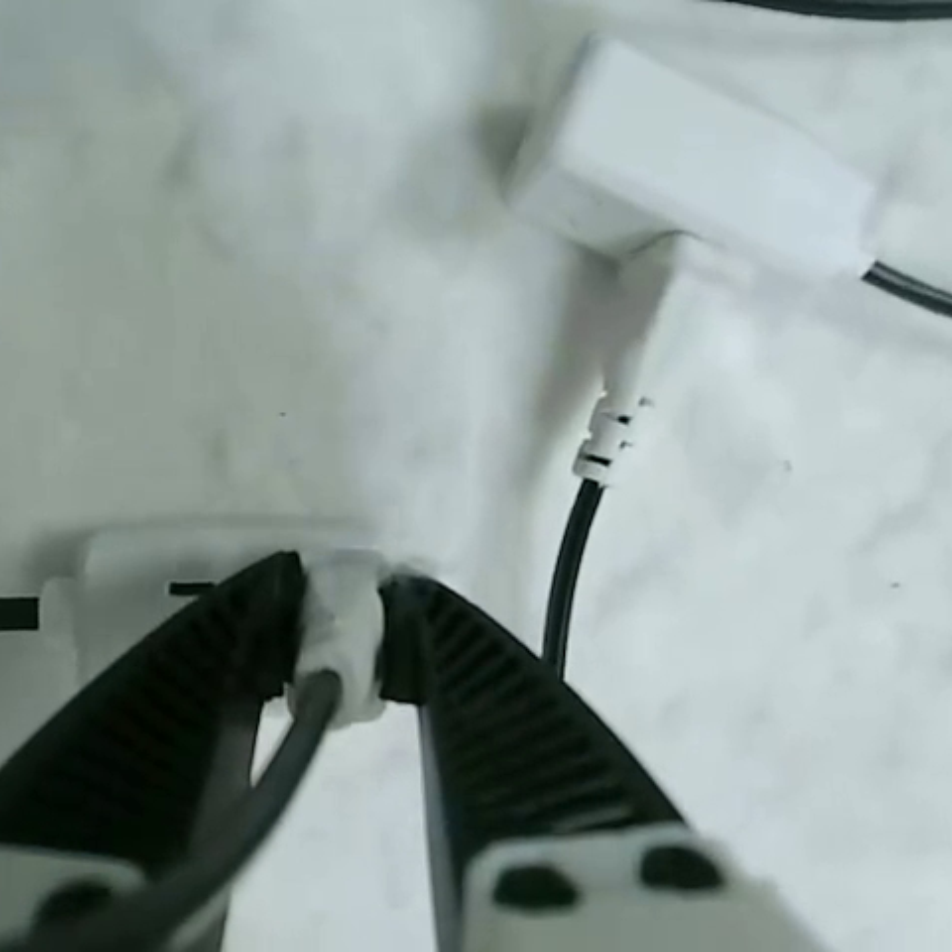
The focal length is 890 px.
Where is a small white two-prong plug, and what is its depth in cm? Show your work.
Pixel: (340, 631)
Opposite edges: (302, 638), (382, 641)
Apparent span = √((382 − 302)² + (641 − 638)²) = 80 px
Real span ≈ 1.1 cm
Depth = focal length × real span ÷ apparent span = 890 × 1.1 ÷ 80 = 12.2 cm
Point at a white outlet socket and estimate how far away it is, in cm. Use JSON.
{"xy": [161, 574], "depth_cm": 15.3}
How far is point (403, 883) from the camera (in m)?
0.157
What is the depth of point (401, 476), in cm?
15.5
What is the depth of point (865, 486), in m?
0.159
